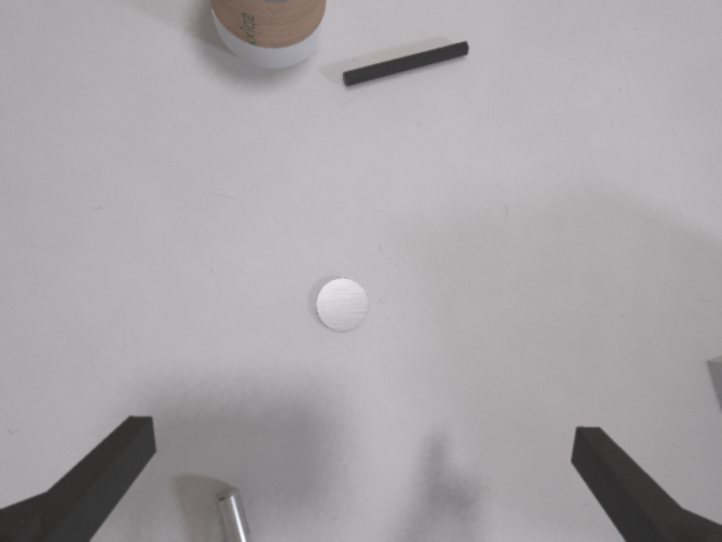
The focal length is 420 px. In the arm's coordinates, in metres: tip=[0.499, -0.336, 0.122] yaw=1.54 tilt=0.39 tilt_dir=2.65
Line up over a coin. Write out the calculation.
Coin: at (342, 304)
Where the gripper would land: (327, 379)
Gap right in the picture ≈ 0.006 m
Gap up in the picture ≈ 0.033 m
Picture right, in the arm's axes = (cos(yaw), sin(yaw)) = (cos(1.54), sin(1.54)) = (0.031, 1.000)
Picture up, in the arm's axes = (-sin(yaw), cos(yaw)) = (-1.000, 0.031)
Move = gap right * picture right + gap up * picture up = 0.006 * (0.031, 1.000) + 0.033 * (-1.000, 0.031) = (-0.033, 0.007) m
Target = tip + move = (0.499, -0.336) + (-0.033, 0.007) = (0.466, -0.329) m
Length of the move = sqrt((-0.033)^2 + 0.007^2) = 0.034 m
Lined up already (within 0.02 m)? 0.034 >= 0.02, so no
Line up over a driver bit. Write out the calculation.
Driver bit: at (405, 63)
Where the gripper would land: (327, 379)
Gap right in the picture ≈ 0.033 m
Gap up in the picture ≈ 0.146 m
Picture right, in the arm's axes = (cos(yaw), sin(yaw)) = (cos(1.54), sin(1.54)) = (0.031, 1.000)
Picture up, in the arm's axes = (-sin(yaw), cos(yaw)) = (-1.000, 0.031)
Move = gap right * picture right + gap up * picture up = 0.033 * (0.031, 1.000) + 0.146 * (-1.000, 0.031) = (-0.145, 0.038) m
Target = tip + move = (0.499, -0.336) + (-0.145, 0.038) = (0.354, -0.298) m
Length of the move = sqrt((-0.145)^2 + 0.038^2) = 0.150 m
Lined up already (within 0.02 m)? 0.150 >= 0.02, so no
